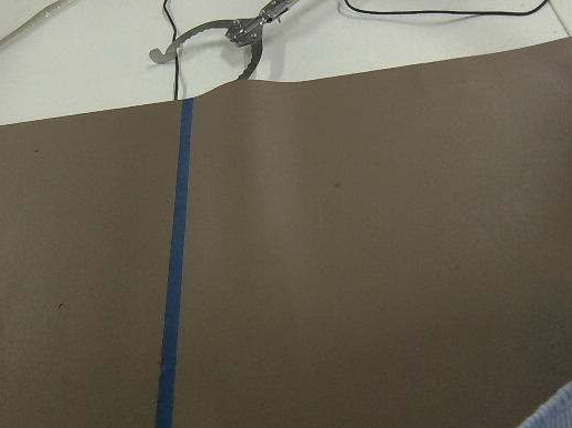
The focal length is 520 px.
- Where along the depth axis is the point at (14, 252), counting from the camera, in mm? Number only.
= 390
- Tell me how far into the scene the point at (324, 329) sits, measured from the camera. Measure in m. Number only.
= 0.32
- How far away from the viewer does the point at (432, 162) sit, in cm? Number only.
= 38
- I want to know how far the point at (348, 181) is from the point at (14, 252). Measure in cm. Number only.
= 26
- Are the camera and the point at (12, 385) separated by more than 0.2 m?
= Yes.
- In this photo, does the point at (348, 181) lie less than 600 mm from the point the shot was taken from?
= Yes.
